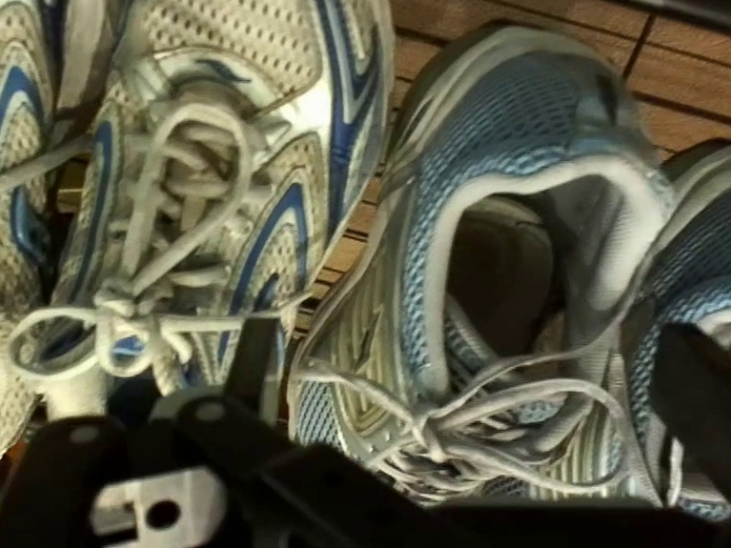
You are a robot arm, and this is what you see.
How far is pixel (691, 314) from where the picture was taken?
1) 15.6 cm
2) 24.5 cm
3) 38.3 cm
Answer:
2
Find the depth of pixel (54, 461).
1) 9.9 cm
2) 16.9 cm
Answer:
1
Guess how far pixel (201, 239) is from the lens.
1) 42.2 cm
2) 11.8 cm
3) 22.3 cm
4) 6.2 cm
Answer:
3
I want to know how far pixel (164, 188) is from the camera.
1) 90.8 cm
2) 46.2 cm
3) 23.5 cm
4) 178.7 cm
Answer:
3
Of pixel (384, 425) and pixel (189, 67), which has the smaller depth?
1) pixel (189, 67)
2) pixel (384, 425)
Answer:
1
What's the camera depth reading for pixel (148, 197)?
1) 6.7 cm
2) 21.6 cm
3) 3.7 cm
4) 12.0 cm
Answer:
2
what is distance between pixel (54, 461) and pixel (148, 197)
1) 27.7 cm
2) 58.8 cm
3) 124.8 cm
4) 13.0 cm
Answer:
4
